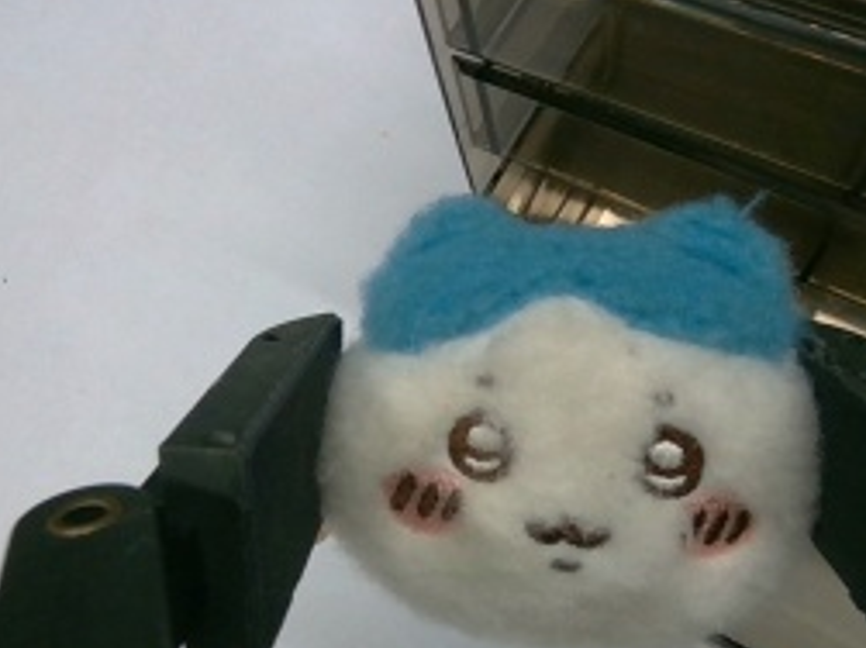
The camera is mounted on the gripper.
Would you mind estimating how wide the plush toy at column 567, row 456 is? Answer: ~1.9 inches
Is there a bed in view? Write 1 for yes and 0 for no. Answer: 0
